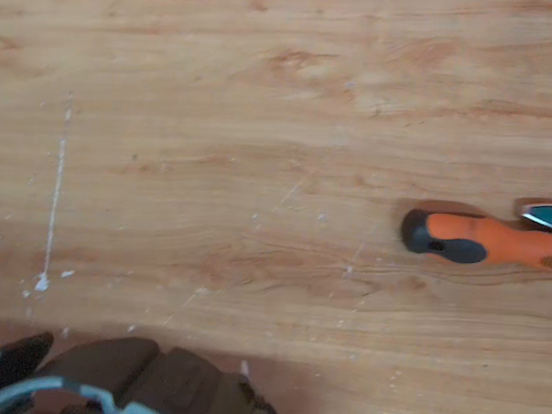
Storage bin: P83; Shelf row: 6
Input: Roughly how much farther back than the spot at pixel 301,312 is the spot at pixel 199,140 (mm)?
Output: 61
Input: Could you estimate how far the spot at pixel 508,379 is from the camera (mm)?
Output: 306
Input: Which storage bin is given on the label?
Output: P83
Input: Tell me whether the screwdriver near 494,243 is closer to the camera than the spot at pixel 13,212. True or false?
Output: True
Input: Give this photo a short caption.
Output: Orange-handled tool on wood surface
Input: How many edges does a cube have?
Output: 12 edges
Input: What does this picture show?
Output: It shows a wood-look surface with white scuffs, an orange and black tool handle at the right, and a dark brown shape at the bottom left.
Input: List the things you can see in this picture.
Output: An orange and black tool handle, part of a teal object, a scuffed wood-look surface, and a dark brown object with a light blue curved piece.
